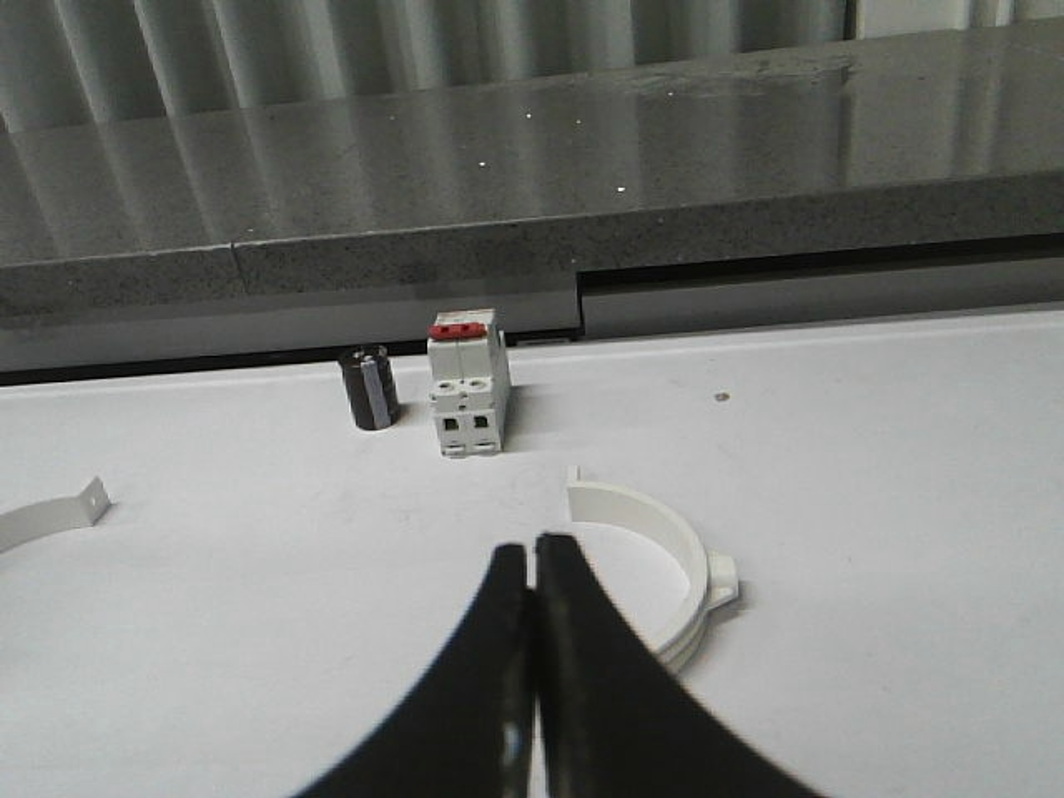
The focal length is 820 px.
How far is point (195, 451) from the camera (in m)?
0.509
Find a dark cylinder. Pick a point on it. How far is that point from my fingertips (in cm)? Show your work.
Where the fingertips would meet: at (547, 604), depth ~ 11.7 cm
Dark cylinder: at (368, 369), depth ~ 48.8 cm
Forward = object depth - fingertip depth = 48.8 - 11.7 = 37.1 cm
Right of the fingertips ~ -9.7 cm
Down from the fingertips ~ -3.8 cm
Distance = sqrt(forward**2 + right**2 + down**2) = sqrt(37.1**2 + (-9.7)**2 + (-3.8)**2) = 38.5 cm
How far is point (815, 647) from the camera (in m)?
0.322
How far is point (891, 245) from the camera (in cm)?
51.3
